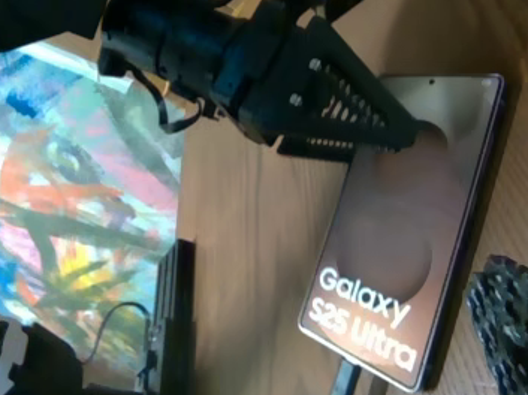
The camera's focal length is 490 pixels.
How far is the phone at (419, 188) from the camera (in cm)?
26.2
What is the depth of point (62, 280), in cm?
130.1
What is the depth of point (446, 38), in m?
0.306
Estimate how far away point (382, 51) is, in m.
0.366
